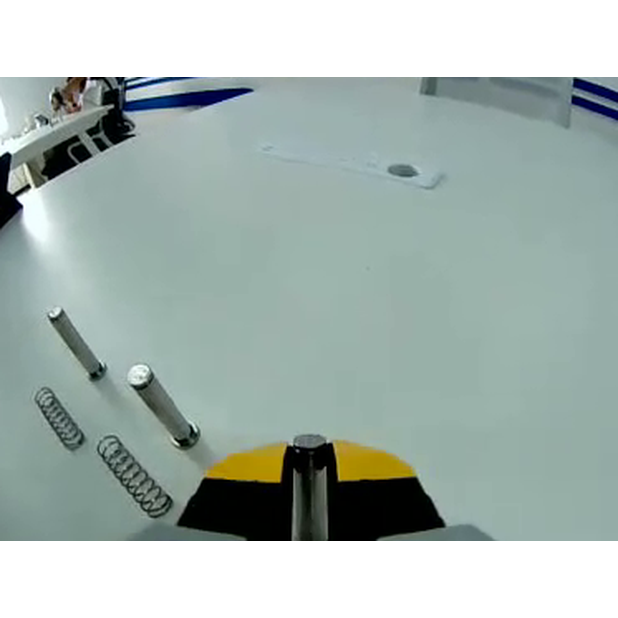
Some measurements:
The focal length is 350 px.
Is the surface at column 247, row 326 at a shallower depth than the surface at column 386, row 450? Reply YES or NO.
NO
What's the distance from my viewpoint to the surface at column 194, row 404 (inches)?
7.5 inches
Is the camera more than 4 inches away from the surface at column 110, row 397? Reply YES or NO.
YES
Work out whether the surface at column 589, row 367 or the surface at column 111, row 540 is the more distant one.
The surface at column 589, row 367
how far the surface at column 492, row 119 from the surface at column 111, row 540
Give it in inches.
34.6 inches
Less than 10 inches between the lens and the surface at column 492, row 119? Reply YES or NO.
NO
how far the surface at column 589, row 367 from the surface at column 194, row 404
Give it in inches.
9.8 inches
